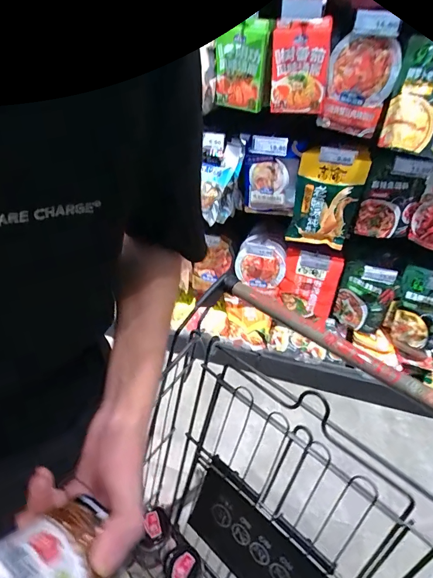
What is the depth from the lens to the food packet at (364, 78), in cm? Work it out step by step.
Edge pixels: (371, 35), (350, 135)
Real span across the view ≈ 25.7 cm
Apparent span = sqrt((371 - 350)^2 + (135 - 35)^2) = 102 px
Focal length ≈ 360 px
Depth = focal length * real span / apparent span = 360 * 25.7 / 102 = 90.7 cm
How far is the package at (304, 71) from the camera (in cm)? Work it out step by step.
Edge pixels: (302, 20), (299, 113)
Real span across the view ≈ 23.4 cm
Apparent span = sqrt((302 - 299)^2 + (113 - 20)^2) = 93 px
Depth = focal length * real span / apparent span = 360 * 23.4 / 93 = 90.6 cm
